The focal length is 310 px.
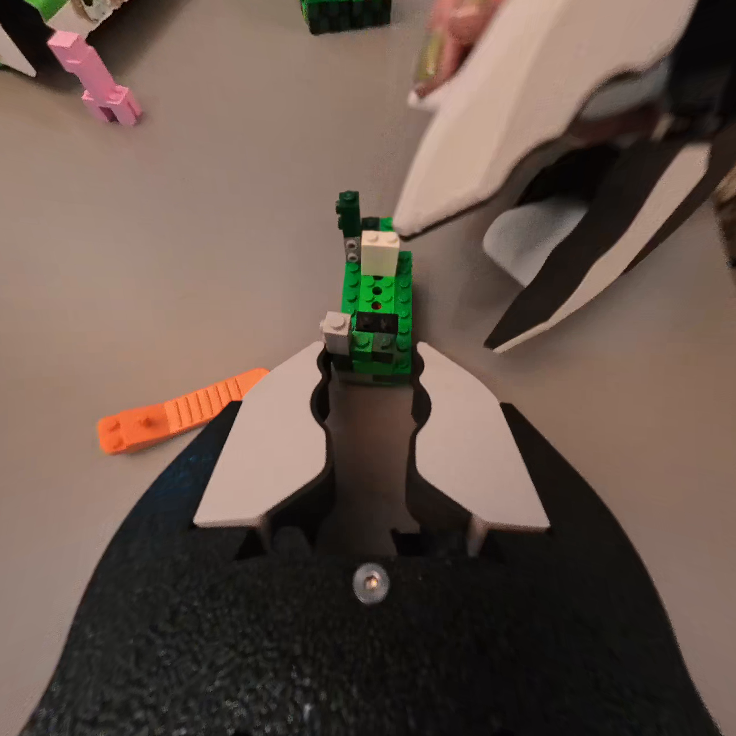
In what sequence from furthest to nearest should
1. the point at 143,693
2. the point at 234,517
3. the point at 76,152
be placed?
the point at 76,152
the point at 234,517
the point at 143,693

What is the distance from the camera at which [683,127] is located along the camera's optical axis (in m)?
0.105

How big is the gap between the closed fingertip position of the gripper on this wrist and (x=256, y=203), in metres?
0.121

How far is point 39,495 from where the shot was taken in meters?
0.129

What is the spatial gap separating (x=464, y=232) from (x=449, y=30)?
0.362ft

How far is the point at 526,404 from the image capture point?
0.153 meters

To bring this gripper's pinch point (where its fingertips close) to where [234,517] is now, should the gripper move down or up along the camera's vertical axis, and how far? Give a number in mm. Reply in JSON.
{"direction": "down", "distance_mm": 39}

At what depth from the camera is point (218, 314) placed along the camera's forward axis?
0.162 metres

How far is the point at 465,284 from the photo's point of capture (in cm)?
17.5

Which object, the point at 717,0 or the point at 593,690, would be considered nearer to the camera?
the point at 593,690

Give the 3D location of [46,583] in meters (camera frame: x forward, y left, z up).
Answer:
(0.119, 0.124, -0.083)

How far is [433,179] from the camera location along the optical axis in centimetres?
7.5

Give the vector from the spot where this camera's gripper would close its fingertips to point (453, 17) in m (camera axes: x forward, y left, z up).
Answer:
(-0.065, -0.021, 0.081)

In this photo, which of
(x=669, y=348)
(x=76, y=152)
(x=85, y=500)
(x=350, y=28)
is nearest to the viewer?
(x=85, y=500)

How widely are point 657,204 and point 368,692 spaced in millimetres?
152

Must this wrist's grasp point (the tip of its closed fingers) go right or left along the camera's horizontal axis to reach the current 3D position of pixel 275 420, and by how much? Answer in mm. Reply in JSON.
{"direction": "left", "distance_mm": 26}

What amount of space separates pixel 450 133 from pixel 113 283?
181 mm

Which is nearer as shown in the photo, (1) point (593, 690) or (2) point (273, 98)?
(1) point (593, 690)

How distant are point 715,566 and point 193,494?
8.09 inches

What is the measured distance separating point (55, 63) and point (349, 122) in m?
0.217

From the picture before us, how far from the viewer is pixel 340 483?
0.137 m

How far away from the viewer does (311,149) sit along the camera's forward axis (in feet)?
0.671

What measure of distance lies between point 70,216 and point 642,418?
1.077 feet

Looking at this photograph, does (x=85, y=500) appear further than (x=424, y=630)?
Yes

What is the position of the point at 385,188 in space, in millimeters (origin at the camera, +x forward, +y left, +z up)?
(196, -11, 114)

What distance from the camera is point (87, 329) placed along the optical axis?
0.155 meters

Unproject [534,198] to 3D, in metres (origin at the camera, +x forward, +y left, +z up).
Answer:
(0.141, -0.076, 0.077)
